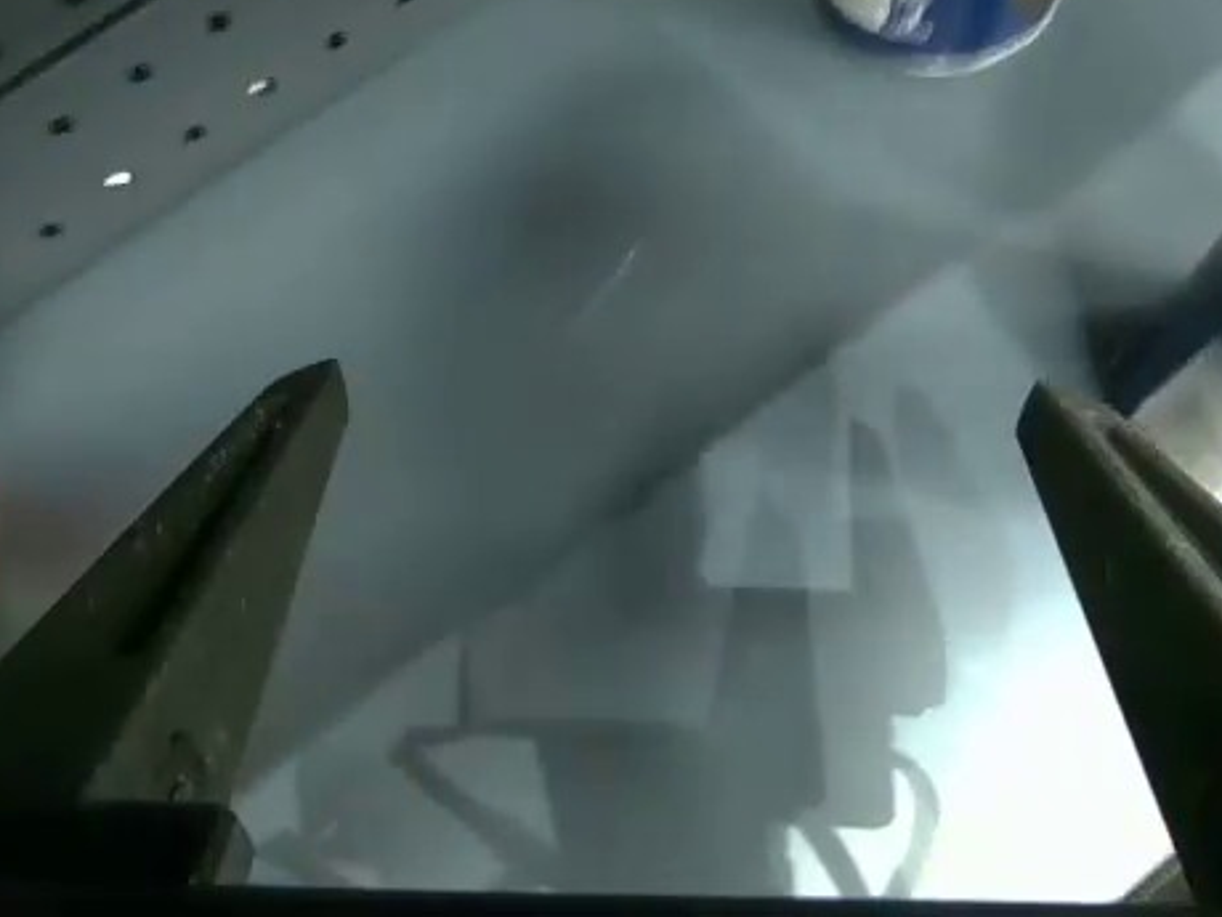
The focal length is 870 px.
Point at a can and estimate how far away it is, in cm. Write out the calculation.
Location: (952, 11)
Edges: (843, 18), (1047, 18)
Size in pixels = 1047 - 843 = 204 px
True size: about 5.3 cm
Distance from the camera = focal length * true size / size in pixels = 870 * 5.3 / 204 = 22.6 cm
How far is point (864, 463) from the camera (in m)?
0.204
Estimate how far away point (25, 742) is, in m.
0.068
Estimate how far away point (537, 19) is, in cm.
25.6
